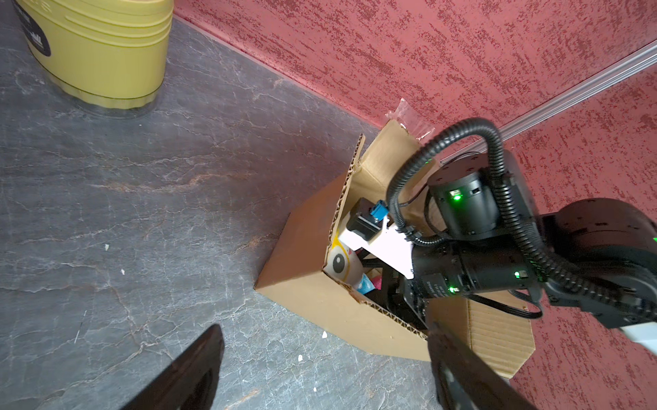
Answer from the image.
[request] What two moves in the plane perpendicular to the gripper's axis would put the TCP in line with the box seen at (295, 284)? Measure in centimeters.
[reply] left 2.8; down 8.2
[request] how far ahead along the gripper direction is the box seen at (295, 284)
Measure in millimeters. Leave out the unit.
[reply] 111
